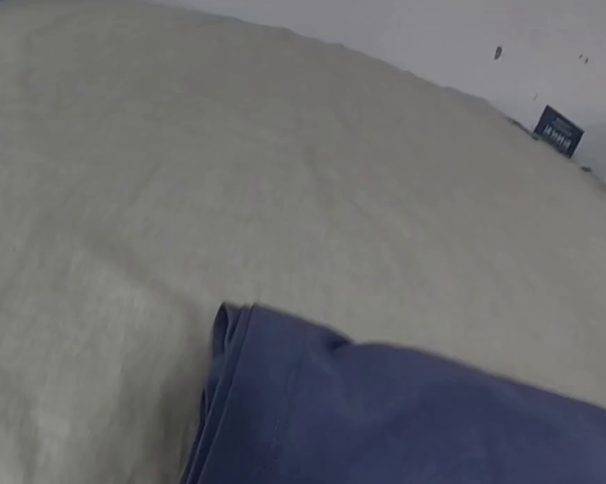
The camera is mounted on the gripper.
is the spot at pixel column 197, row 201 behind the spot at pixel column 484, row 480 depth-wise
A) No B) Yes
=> B) Yes
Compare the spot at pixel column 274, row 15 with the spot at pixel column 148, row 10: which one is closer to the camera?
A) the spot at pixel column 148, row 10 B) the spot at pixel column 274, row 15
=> A) the spot at pixel column 148, row 10
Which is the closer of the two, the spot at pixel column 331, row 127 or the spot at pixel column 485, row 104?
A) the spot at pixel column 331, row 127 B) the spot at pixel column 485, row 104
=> A) the spot at pixel column 331, row 127
